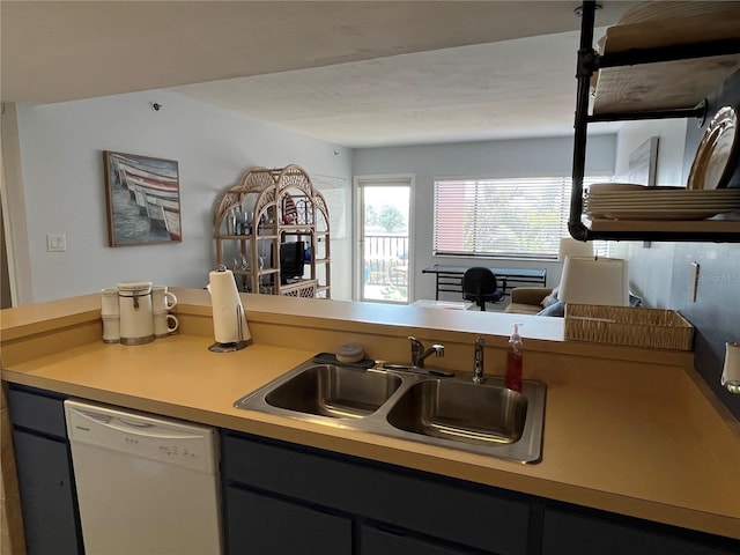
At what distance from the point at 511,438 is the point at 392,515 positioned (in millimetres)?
462

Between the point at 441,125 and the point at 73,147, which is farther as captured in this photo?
the point at 441,125

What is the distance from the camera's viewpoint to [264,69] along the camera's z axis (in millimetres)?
2270

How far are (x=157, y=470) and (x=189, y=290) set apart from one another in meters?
1.17

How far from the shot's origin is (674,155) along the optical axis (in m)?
2.44

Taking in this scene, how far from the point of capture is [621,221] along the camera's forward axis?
1.02 metres

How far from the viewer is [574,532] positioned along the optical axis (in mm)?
897

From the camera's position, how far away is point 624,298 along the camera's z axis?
2.46 meters

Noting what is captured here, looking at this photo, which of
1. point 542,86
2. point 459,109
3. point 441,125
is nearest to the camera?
point 542,86

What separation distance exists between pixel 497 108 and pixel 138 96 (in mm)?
3051

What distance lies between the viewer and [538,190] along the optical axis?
5816 millimetres

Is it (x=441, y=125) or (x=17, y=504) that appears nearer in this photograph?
(x=17, y=504)

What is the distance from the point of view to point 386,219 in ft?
22.2

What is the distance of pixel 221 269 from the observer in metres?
1.76

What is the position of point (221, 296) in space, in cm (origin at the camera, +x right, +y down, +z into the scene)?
(-58, 7, 173)

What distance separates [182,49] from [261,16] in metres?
0.55

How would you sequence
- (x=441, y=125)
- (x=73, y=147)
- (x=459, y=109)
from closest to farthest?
(x=73, y=147) < (x=459, y=109) < (x=441, y=125)

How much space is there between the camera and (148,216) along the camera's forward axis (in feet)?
11.3

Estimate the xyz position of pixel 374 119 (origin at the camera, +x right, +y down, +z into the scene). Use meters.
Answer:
(0.04, -1.65, 4.64)

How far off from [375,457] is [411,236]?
5593mm

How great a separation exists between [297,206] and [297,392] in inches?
151

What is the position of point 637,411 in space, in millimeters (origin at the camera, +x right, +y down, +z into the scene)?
(734, 366, 1219)

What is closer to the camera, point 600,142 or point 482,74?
point 482,74
